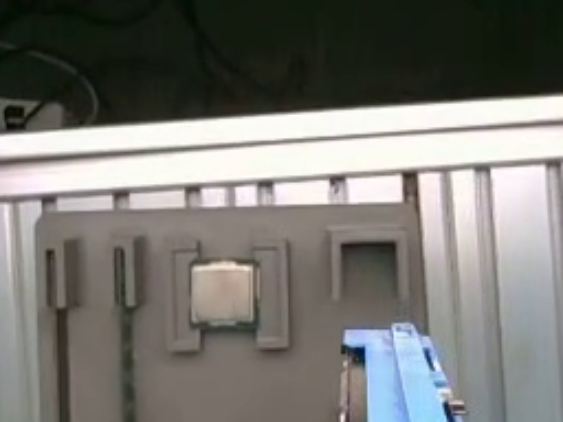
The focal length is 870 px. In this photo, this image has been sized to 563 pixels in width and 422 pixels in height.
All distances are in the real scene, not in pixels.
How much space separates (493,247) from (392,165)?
72 mm

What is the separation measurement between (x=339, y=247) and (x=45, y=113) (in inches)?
38.55

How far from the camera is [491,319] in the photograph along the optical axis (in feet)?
1.564

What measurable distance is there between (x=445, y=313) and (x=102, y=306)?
187 mm

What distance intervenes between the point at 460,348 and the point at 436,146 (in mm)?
113

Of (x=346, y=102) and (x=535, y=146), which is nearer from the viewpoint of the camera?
(x=535, y=146)

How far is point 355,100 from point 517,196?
33.77 inches

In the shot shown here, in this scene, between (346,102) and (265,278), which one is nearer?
(265,278)

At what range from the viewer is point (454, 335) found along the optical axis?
0.478 metres

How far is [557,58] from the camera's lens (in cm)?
129.6

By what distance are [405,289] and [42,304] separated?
0.618ft

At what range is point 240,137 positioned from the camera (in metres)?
0.483

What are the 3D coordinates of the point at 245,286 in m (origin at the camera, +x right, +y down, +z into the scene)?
(-0.018, 0.040, 0.465)

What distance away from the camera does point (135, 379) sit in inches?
18.89

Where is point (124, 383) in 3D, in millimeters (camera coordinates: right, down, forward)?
(-83, 92, 475)

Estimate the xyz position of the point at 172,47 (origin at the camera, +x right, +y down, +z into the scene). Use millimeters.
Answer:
(-163, -249, 1333)

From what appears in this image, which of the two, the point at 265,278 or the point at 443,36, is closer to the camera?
the point at 265,278

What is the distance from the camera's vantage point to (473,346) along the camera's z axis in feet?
1.567

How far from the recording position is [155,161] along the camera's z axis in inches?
19.20

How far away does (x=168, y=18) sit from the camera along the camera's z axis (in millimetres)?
1333

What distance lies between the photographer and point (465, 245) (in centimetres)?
47.7
